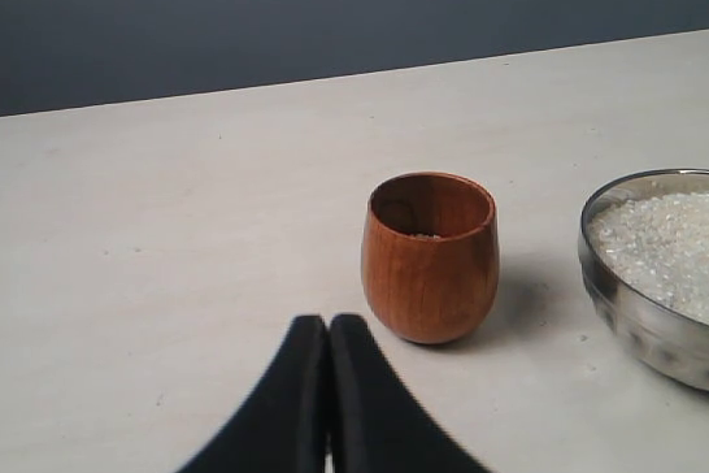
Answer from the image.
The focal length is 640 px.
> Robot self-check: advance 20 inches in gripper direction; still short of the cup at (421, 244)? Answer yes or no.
No
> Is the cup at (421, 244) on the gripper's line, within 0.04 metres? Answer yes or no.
No
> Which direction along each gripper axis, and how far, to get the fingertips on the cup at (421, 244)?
Right by 1.9 inches, down by 2.4 inches, forward by 7.2 inches
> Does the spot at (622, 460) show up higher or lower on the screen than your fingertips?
Lower
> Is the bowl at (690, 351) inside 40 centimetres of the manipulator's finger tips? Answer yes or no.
Yes
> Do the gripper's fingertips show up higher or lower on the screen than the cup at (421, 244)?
Lower
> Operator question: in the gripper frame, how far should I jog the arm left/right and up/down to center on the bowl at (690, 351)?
Right by 6.3 inches, down by 3.7 inches
